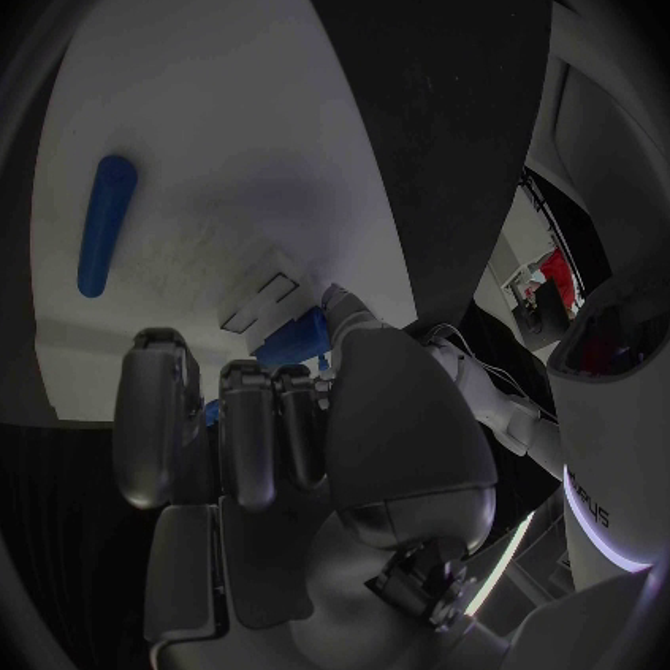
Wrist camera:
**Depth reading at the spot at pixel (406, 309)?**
About 281 mm.

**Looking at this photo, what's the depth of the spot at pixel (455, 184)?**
About 124 mm.

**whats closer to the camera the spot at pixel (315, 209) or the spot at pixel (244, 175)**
The spot at pixel (244, 175).

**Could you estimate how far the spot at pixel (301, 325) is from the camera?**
About 142 mm.

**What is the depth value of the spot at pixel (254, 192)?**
About 80 mm.

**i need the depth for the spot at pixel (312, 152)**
About 77 mm.

